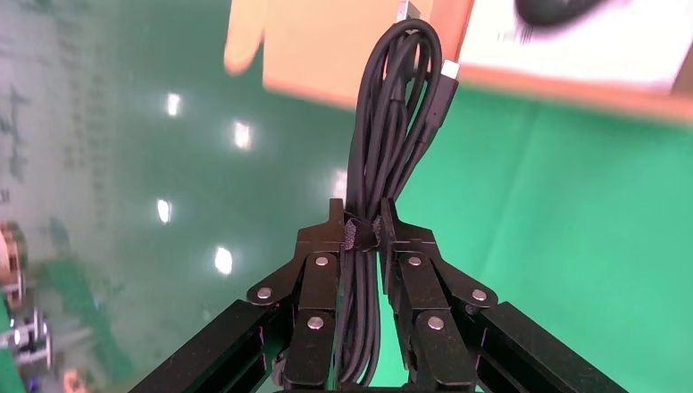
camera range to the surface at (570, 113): 277 mm
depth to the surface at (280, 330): 107 mm
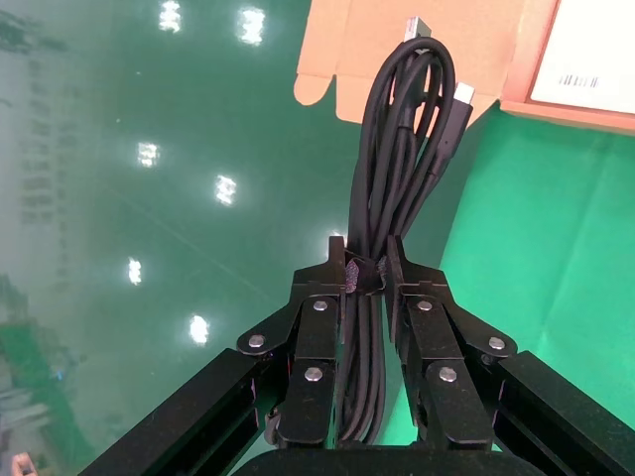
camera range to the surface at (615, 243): 337 mm
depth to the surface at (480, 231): 407 mm
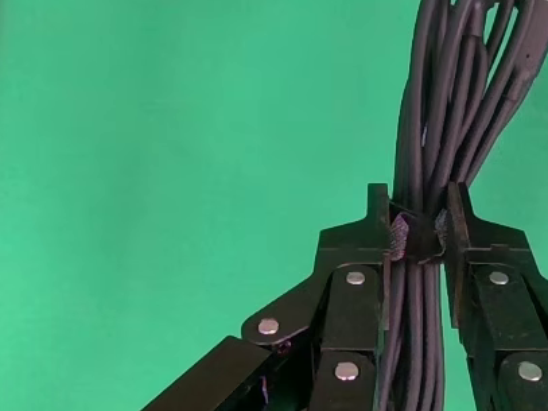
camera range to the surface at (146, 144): 327 mm
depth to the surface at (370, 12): 263 mm
